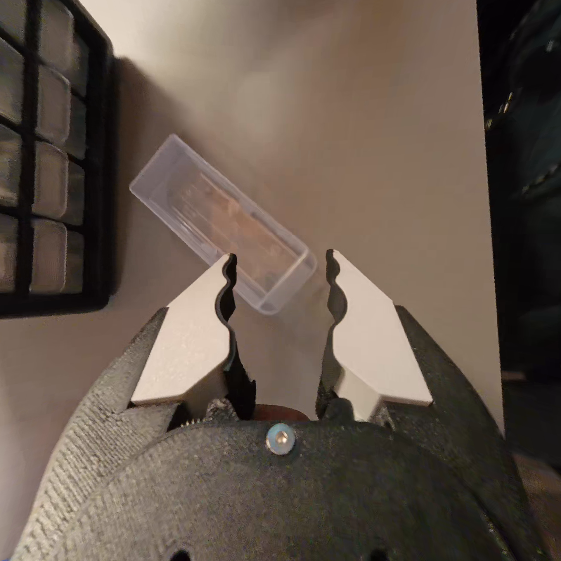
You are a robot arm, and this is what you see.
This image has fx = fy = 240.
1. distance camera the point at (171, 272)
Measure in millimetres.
218
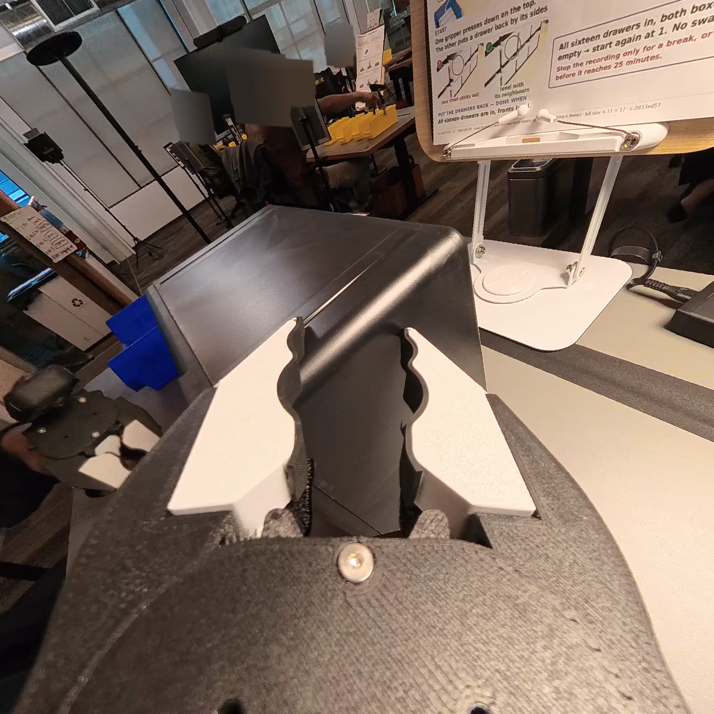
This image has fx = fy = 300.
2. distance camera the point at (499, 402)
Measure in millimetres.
92
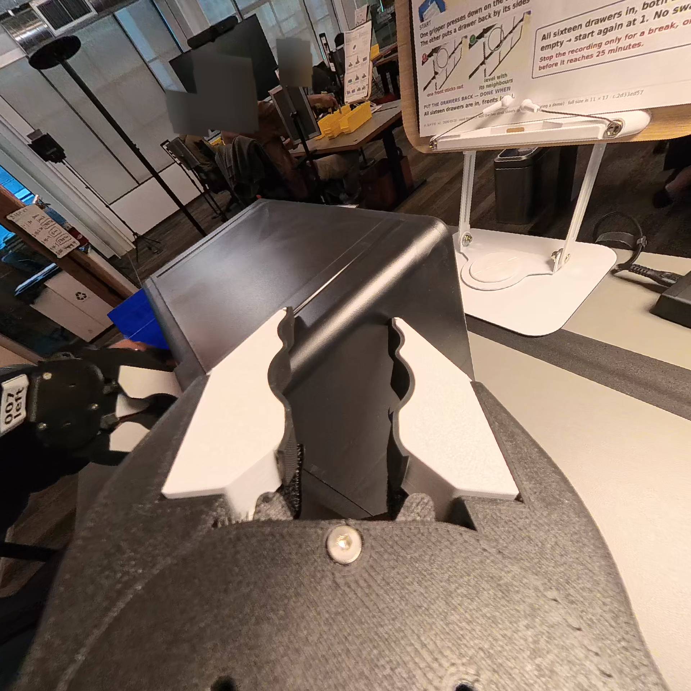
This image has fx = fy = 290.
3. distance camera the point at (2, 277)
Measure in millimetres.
4204
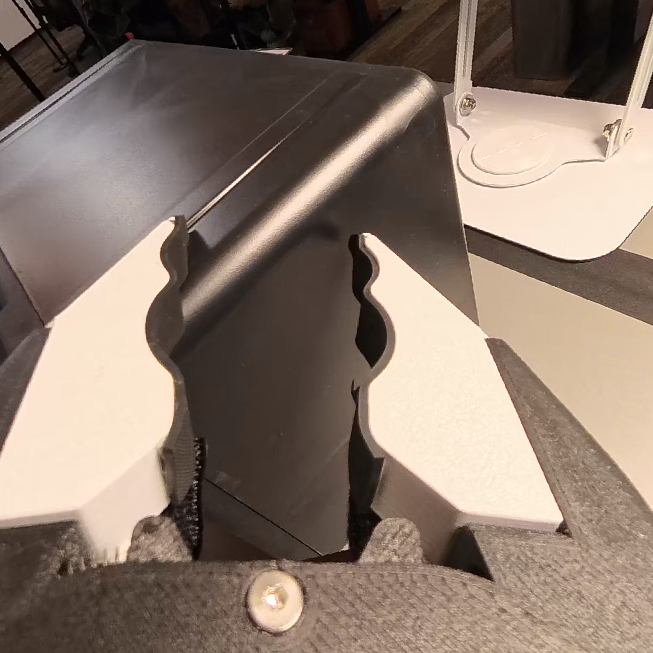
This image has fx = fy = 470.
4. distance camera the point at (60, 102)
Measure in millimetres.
260
